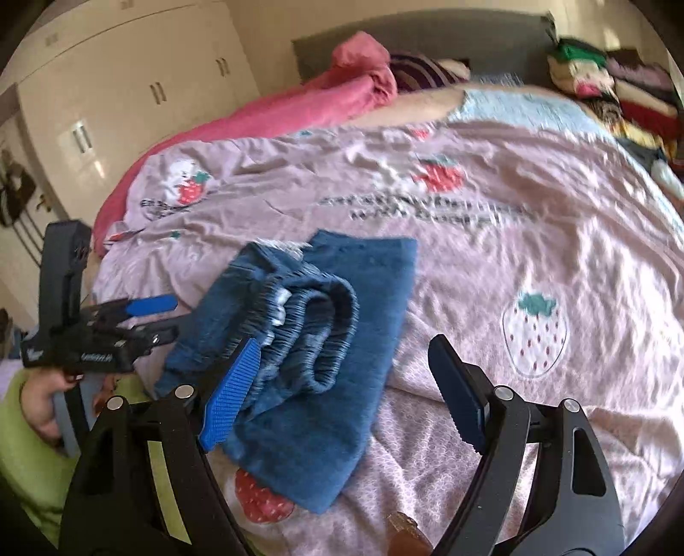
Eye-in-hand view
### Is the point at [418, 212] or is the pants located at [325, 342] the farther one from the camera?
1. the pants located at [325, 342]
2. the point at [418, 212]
2

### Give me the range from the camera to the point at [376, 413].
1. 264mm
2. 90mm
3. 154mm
3

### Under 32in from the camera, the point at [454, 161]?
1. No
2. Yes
2

